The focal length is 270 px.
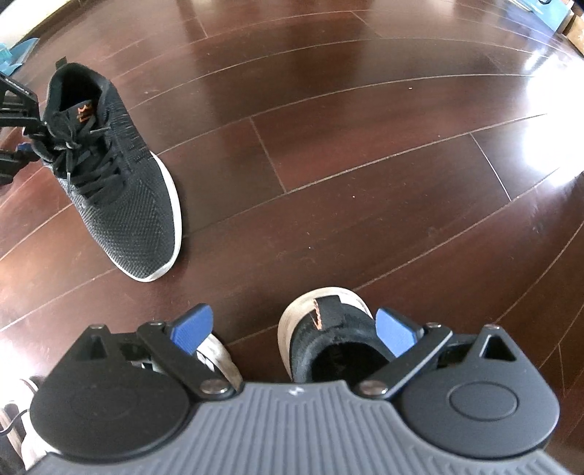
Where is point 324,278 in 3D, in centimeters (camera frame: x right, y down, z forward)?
(3.6, 2.9, 28.9)

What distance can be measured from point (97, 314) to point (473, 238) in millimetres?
487

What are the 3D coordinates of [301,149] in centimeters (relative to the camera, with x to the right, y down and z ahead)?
(1.3, -12.6, 32.5)

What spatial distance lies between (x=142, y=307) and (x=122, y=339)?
238 millimetres

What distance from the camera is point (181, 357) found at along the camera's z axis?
0.071m

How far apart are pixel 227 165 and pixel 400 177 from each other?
21.4cm

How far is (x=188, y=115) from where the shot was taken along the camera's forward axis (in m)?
0.336

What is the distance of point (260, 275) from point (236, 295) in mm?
33

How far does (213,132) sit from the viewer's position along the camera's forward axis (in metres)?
0.329

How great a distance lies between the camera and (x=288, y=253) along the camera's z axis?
295 mm

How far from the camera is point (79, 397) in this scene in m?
0.044

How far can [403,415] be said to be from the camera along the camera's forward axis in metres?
0.047

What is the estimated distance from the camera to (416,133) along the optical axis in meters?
0.327

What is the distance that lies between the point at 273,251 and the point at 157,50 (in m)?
0.460

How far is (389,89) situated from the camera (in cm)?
34.7

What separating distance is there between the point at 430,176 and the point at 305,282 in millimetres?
209

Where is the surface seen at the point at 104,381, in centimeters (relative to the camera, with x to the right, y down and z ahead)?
(-4.7, 3.3, 5.2)

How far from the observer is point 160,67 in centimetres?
36.5
